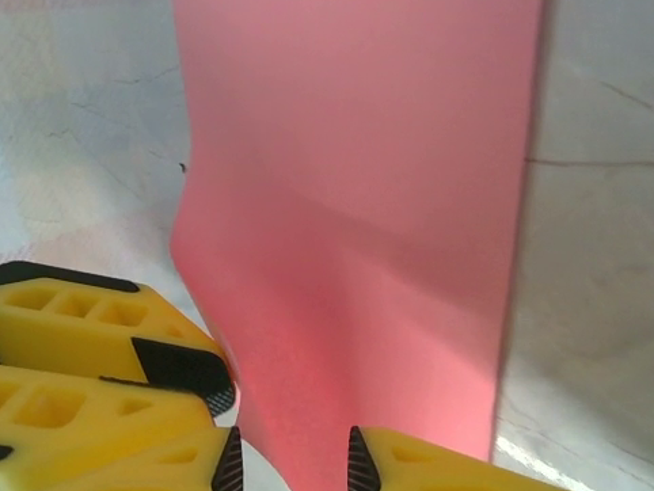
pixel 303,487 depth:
17.9 cm
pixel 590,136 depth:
7.8 cm
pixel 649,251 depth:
7.8 cm
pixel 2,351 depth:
12.2 cm
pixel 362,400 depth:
13.8 cm
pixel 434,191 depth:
10.0 cm
